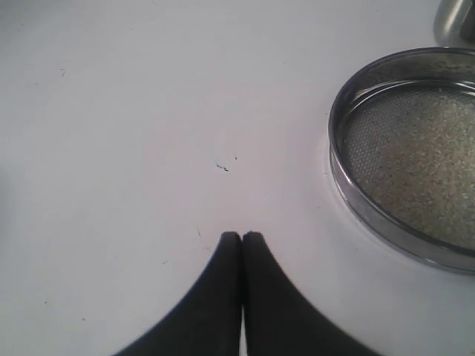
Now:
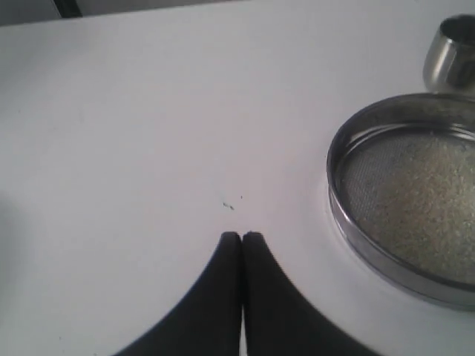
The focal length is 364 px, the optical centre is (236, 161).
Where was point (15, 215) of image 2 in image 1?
out of view
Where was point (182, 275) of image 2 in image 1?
[174, 239]
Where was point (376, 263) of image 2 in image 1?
[378, 227]
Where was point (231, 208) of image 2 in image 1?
[226, 169]
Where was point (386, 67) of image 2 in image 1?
[393, 19]
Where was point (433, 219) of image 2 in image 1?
[439, 182]
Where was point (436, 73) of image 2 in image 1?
[448, 26]
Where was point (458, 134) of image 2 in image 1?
[468, 92]
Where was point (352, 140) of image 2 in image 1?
[356, 97]
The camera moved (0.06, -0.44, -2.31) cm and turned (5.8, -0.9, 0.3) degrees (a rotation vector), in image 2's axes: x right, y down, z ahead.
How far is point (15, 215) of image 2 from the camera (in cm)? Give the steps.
Same point in image 1: out of view, so can't triangulate
Estimated depth: about 39.1 cm
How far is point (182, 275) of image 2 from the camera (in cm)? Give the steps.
Same point in image 1: (174, 239)
Lens distortion: small
With the camera's turn undone = (174, 239) rotated by (-5.8, 0.9, -0.3) degrees = (179, 279)
Parallax in y = 279 - 275 = 4 px, too small to triangulate
Estimated depth: about 32.2 cm
